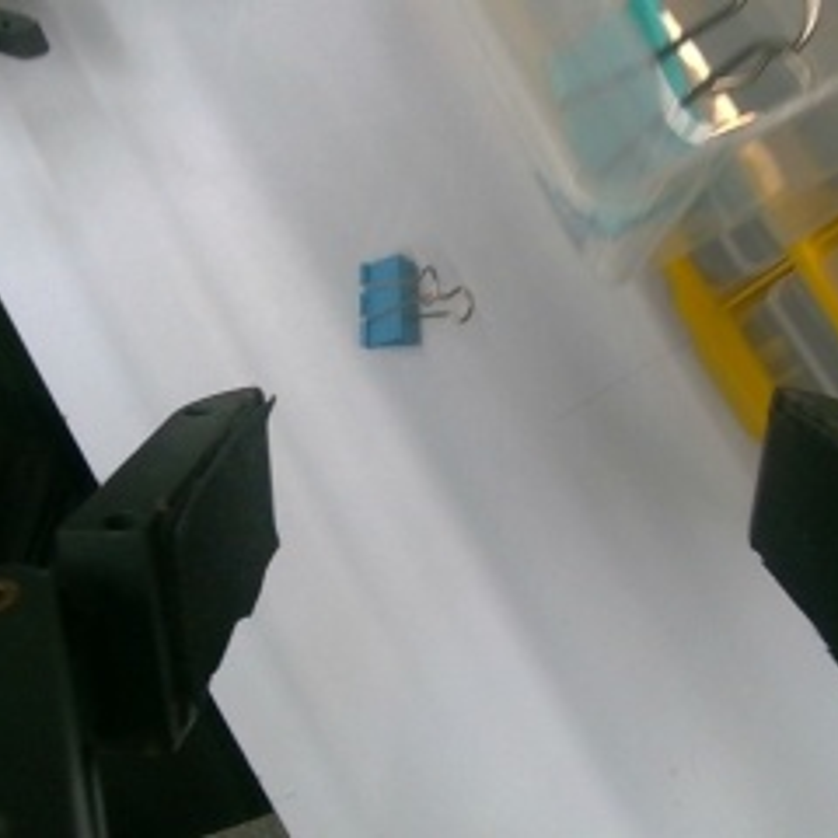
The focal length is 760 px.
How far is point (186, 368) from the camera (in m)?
0.38
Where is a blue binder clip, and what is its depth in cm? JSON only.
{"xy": [406, 295], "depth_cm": 36.9}
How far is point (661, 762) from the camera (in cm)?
36.4
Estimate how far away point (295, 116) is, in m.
0.39
